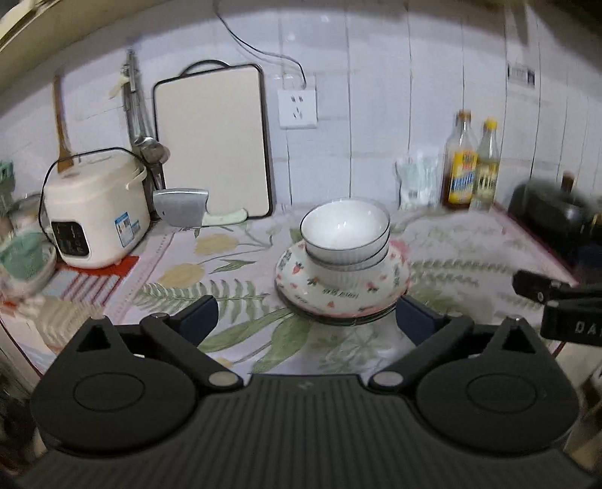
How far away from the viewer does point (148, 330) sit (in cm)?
8.1

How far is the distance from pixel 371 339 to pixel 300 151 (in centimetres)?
46.5

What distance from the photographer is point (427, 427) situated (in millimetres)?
43

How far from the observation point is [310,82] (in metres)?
0.571

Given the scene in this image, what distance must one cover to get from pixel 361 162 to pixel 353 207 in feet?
1.023

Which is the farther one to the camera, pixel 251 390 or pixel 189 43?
pixel 189 43

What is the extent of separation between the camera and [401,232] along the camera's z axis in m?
0.572

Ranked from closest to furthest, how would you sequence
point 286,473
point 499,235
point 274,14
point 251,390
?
1. point 286,473
2. point 251,390
3. point 274,14
4. point 499,235

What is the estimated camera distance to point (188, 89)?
0.550 m

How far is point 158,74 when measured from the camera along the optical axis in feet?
1.773

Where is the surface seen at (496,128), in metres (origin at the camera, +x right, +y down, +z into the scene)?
(0.499, -0.269, 0.562)

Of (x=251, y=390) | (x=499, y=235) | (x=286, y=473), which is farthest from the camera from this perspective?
(x=499, y=235)

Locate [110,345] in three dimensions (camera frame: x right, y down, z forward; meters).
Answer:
(-0.058, 0.034, 0.065)

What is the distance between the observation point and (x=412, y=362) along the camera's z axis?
0.218 ft

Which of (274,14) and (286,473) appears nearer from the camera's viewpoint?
(286,473)

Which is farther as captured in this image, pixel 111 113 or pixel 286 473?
pixel 111 113

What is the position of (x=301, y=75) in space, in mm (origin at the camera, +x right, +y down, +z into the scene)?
(-1, -352, 563)

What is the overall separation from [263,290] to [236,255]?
0.125 metres

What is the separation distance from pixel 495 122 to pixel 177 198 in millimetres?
828

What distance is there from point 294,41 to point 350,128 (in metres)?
0.245

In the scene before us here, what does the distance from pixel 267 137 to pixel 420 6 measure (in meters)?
0.511

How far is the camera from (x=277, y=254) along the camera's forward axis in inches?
20.76

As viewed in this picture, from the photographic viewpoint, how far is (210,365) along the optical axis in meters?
0.066
